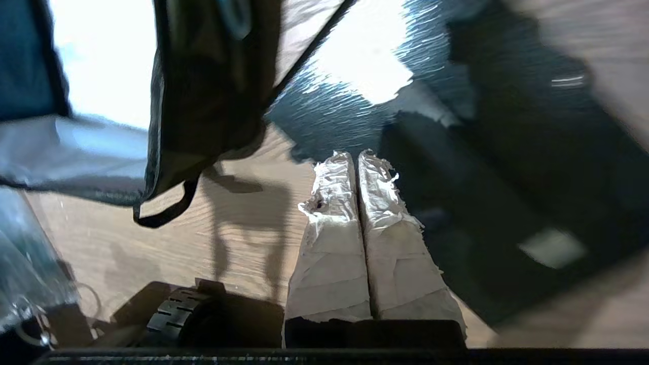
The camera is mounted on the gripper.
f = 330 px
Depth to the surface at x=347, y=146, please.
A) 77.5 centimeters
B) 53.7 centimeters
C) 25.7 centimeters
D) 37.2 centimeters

C)

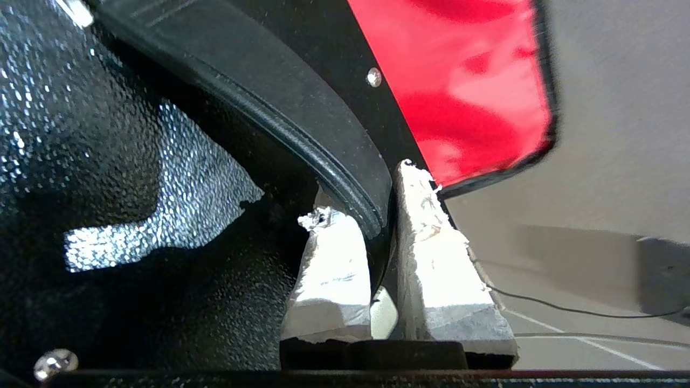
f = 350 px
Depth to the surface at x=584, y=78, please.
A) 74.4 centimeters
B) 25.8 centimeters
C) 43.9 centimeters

B)

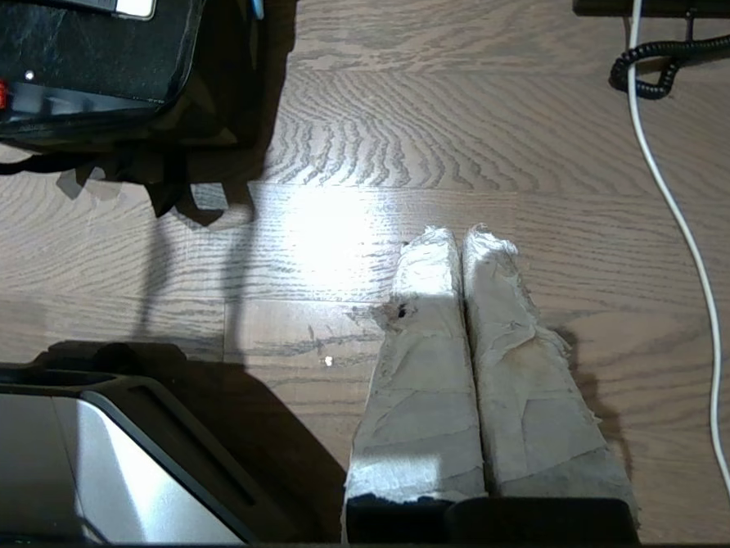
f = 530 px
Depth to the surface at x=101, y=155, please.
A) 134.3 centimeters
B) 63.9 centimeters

B)

